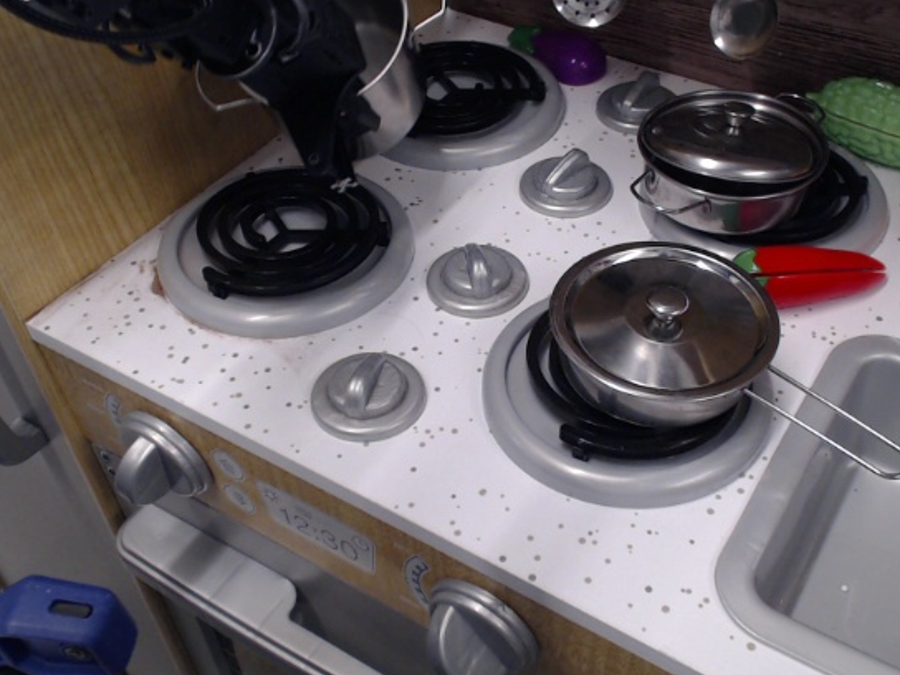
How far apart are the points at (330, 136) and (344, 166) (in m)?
0.020
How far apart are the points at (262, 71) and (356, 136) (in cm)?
9.2
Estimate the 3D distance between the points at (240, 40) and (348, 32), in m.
0.054
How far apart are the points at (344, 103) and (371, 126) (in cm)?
3.1
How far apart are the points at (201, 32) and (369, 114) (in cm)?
12.2
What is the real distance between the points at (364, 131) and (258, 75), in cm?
9.0
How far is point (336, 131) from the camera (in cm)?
47.0
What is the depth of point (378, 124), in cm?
50.5
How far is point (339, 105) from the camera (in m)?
0.464
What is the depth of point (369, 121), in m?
0.493
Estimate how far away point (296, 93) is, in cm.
44.9
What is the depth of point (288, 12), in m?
0.409
